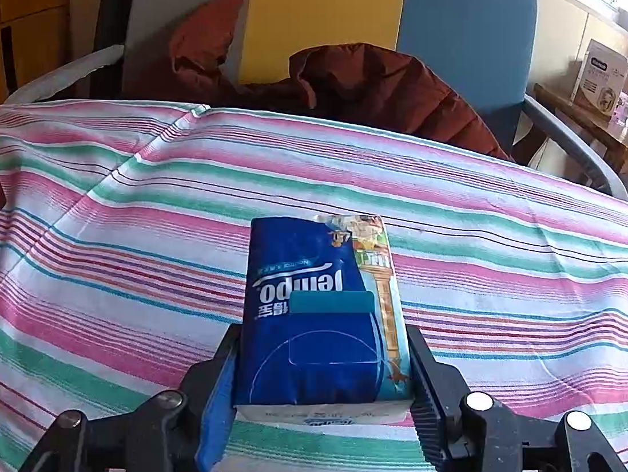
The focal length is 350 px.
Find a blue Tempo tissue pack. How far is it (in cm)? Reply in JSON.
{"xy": [323, 344], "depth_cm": 9.8}
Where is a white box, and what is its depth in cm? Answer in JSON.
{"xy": [603, 75], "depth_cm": 74.7}
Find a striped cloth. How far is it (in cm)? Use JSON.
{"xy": [561, 298], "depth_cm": 20.4}
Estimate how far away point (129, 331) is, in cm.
13.8
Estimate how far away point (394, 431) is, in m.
0.125
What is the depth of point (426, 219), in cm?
25.0
